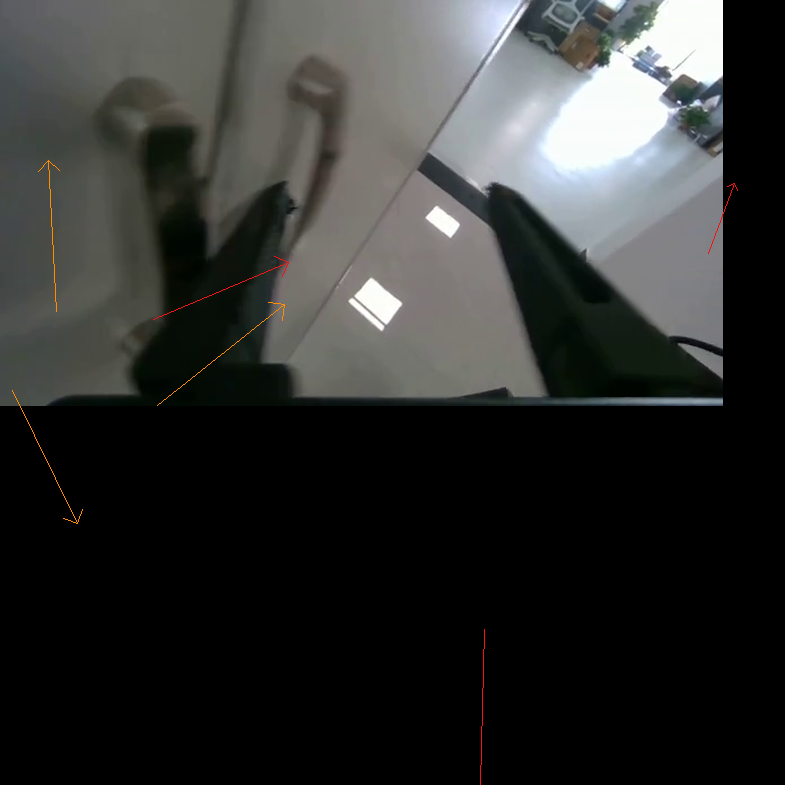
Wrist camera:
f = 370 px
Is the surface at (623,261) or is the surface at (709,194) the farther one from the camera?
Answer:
The surface at (623,261), I'd say.
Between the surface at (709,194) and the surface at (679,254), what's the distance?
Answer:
roughly 20.5cm
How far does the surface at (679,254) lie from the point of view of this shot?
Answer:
It's about 117.1cm away.
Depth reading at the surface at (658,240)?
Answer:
120.5cm, roughly.
